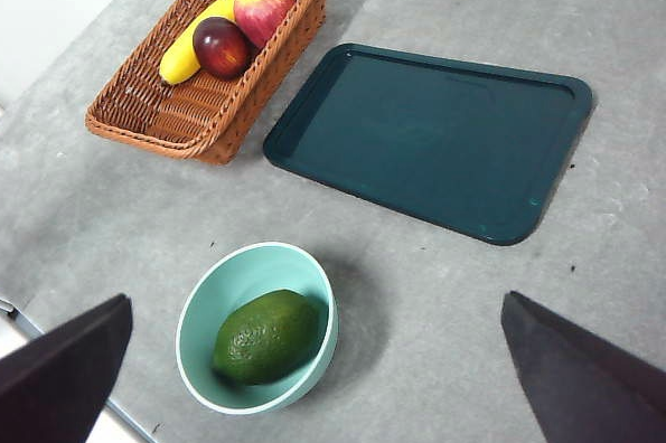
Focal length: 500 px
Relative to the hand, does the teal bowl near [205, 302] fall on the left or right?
Left
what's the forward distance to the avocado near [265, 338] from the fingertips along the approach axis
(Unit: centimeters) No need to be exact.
18 centimeters
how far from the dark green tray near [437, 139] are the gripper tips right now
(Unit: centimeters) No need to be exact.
34 centimeters
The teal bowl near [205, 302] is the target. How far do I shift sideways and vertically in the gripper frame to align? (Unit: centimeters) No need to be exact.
Left by 8 centimeters and down by 15 centimeters
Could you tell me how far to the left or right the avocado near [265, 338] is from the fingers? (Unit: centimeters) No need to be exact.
Left by 3 centimeters
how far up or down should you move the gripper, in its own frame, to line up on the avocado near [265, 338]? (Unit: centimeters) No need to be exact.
Down by 15 centimeters
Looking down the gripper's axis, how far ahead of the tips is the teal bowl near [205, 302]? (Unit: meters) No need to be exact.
0.22 meters
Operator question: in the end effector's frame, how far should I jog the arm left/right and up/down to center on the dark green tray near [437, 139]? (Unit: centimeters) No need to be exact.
Right by 10 centimeters and down by 5 centimeters
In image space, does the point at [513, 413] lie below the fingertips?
Yes
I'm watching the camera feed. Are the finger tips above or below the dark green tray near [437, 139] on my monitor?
Below
